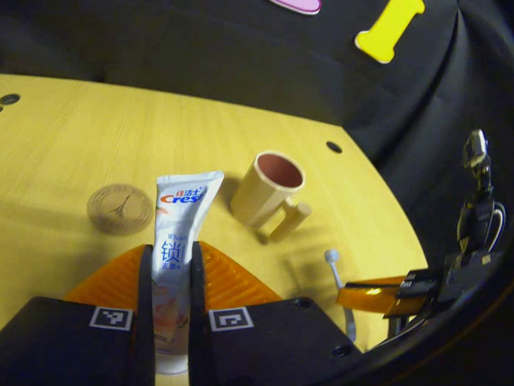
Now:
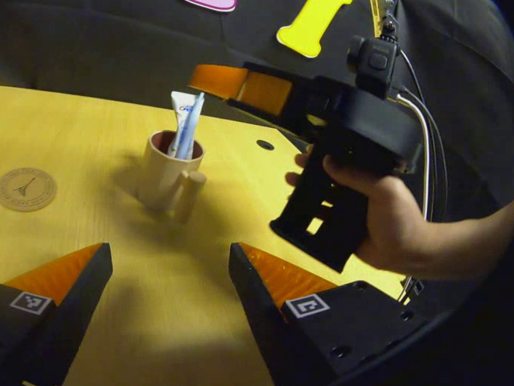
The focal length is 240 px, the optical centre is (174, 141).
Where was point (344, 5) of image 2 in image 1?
[417, 14]
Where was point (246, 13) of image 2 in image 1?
[327, 16]
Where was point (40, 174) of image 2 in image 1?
[134, 191]
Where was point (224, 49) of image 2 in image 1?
[305, 51]
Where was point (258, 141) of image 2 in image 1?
[327, 142]
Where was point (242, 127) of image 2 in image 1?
[310, 126]
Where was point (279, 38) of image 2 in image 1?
[357, 43]
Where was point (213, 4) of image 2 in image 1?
[298, 6]
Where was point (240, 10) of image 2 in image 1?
[323, 13]
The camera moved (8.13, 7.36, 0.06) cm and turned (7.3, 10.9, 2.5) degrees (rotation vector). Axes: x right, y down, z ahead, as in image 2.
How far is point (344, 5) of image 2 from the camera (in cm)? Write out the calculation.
In image 1: (417, 14)
Lens distortion: too large to triangulate
Depth: about 46.8 cm
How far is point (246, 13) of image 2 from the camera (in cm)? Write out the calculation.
In image 1: (327, 16)
Lens distortion: too large to triangulate
Depth: about 49.2 cm
